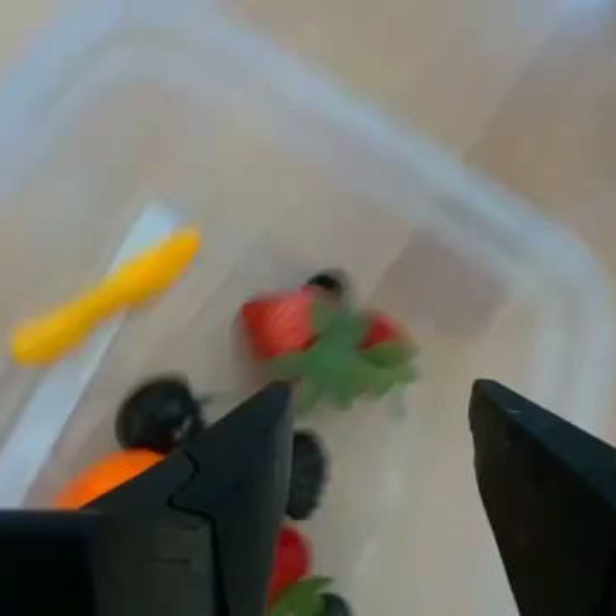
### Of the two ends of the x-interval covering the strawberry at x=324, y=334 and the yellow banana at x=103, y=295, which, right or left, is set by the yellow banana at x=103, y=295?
Left.

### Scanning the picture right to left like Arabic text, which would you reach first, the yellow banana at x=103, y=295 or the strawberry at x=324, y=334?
The strawberry.

